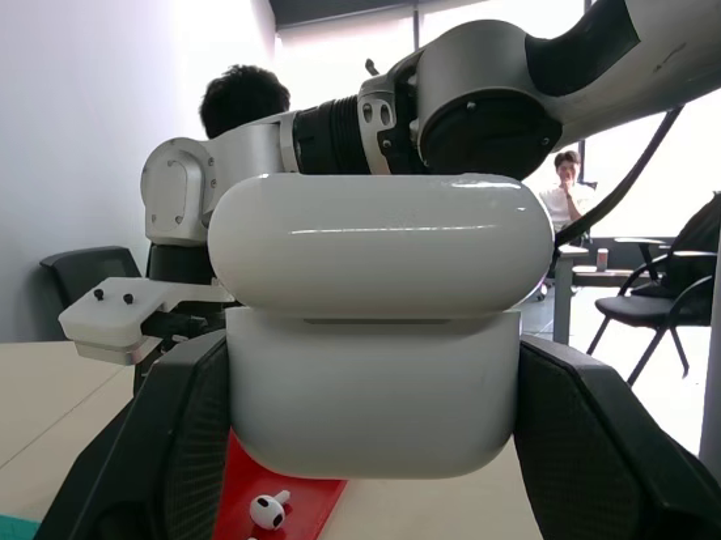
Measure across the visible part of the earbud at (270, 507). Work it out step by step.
Actual size ~ 1.8 cm
Endpoints: (252, 503), (284, 511)
Size in the image = sqrt((284 - 252)**2 + (511 - 503)**2) = 33 px
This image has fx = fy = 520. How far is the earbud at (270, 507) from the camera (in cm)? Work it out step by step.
Distance from the camera = focal length * actual size / size in the image = 520 * 1.8 / 33 = 28.4 cm
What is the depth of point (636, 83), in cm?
23.0
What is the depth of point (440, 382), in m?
0.085
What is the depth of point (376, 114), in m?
0.275
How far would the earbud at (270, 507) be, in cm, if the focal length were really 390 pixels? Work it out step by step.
Distance from the camera = focal length * actual size / size in the image = 390 * 1.8 / 33 = 21.3 cm
